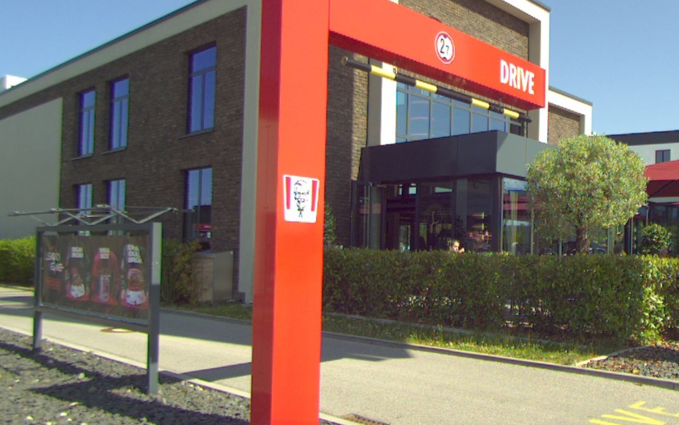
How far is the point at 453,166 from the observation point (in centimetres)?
1454

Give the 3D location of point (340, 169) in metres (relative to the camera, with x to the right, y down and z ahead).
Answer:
(0.07, -1.04, 16.66)

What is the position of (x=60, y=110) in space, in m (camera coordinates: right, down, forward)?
(-9.06, -3.22, 23.65)

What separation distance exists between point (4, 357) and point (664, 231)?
54.8 feet

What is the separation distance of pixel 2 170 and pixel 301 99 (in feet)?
87.9

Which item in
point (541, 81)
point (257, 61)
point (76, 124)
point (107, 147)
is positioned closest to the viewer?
point (257, 61)

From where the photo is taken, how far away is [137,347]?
908cm

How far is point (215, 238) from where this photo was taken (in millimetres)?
15728

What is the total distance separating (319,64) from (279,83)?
0.38m

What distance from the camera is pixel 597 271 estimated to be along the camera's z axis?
8197 mm

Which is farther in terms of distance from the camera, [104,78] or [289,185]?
[104,78]

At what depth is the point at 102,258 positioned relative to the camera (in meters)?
7.31

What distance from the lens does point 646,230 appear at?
18.2 meters

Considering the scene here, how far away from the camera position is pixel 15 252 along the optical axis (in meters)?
22.5

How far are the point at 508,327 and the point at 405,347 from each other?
168cm

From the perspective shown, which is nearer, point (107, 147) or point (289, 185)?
point (289, 185)

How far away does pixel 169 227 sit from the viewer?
57.4 ft

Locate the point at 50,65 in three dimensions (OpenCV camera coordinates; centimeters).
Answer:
(-967, -480, 2454)

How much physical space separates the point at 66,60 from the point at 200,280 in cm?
1190

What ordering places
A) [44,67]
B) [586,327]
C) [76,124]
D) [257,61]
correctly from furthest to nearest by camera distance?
[44,67] → [76,124] → [586,327] → [257,61]

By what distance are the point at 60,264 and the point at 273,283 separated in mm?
4684

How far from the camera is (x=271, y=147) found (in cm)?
455

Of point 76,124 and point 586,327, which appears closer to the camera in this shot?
point 586,327
